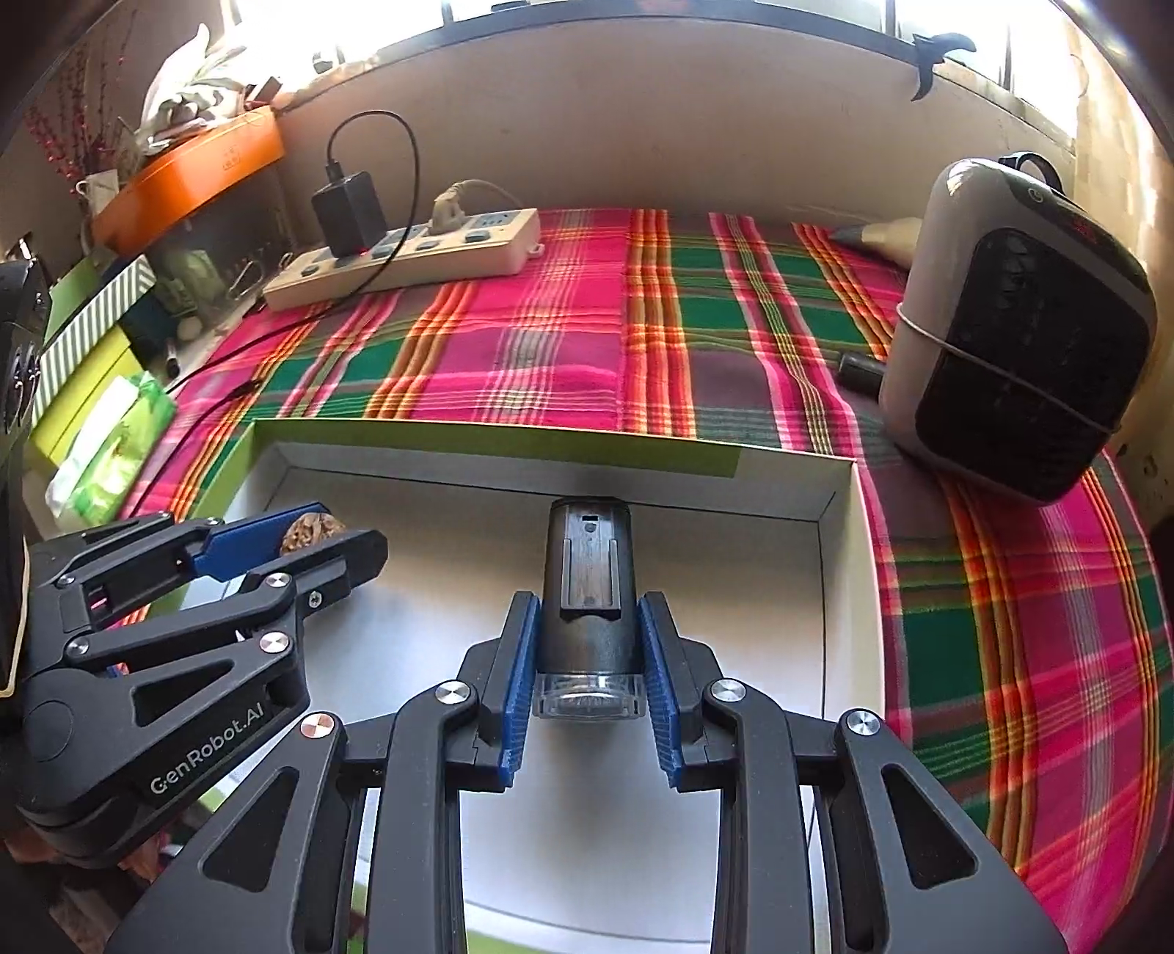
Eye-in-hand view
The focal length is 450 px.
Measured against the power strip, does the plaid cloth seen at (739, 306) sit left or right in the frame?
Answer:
right
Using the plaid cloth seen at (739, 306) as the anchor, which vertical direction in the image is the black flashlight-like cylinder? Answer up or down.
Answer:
down
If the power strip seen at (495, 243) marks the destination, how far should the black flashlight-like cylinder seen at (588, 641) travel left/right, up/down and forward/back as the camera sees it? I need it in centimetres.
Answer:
6.0 to the left / 20.2 up / 15.3 forward
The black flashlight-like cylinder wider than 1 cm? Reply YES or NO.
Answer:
YES.
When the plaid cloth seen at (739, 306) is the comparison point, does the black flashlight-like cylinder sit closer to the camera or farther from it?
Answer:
closer
